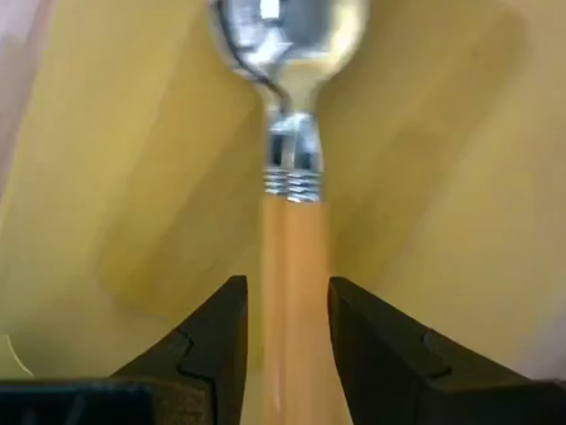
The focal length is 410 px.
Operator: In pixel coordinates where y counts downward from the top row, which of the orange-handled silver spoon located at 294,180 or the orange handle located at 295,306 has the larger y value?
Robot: the orange handle
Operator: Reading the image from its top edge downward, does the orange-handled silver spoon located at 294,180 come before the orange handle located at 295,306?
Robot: yes
